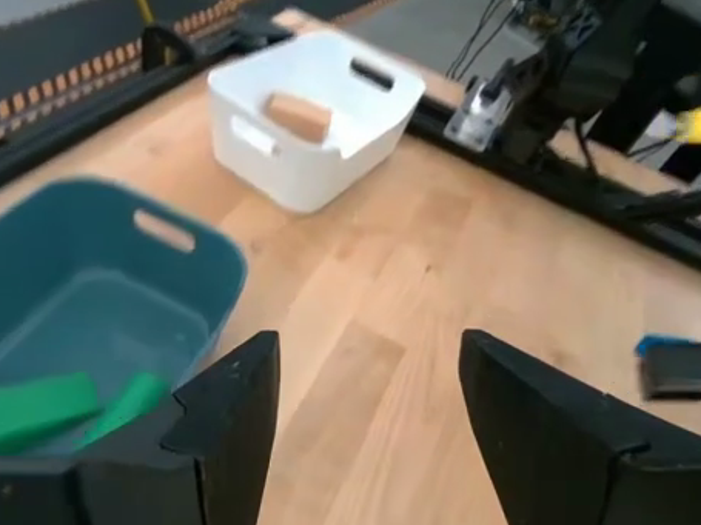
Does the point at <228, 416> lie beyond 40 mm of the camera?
Yes.
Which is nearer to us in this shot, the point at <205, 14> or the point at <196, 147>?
The point at <196, 147> is nearer the lens.
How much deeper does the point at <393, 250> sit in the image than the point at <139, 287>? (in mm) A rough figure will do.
I'd say 100 mm.
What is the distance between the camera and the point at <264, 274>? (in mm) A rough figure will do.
Close to 399 mm.
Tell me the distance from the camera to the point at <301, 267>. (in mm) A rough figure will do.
The camera is 413 mm from the point at <301, 267>.
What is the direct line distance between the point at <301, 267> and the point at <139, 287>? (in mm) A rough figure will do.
Just about 128 mm.
